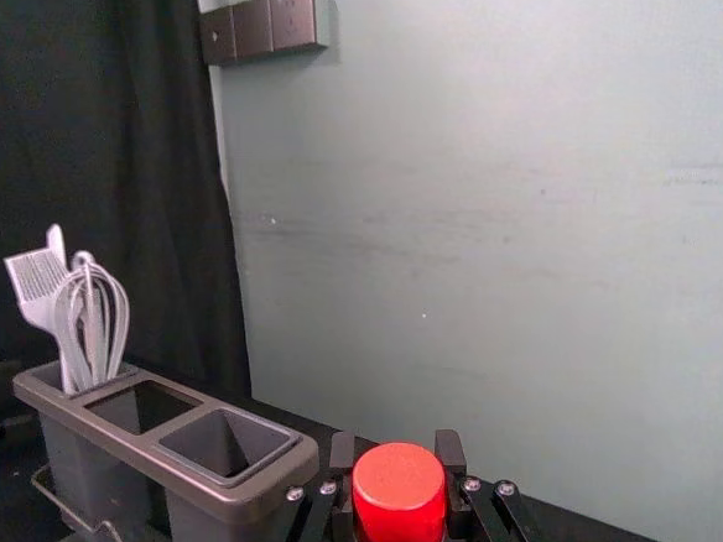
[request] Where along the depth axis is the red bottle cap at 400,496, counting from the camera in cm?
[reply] 12 cm.
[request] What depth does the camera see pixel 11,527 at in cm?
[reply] 40 cm.
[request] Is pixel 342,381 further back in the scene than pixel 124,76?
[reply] Yep.
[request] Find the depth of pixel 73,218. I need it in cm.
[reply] 80 cm.
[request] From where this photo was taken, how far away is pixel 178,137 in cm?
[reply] 89 cm.
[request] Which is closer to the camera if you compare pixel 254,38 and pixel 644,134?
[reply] Pixel 644,134.
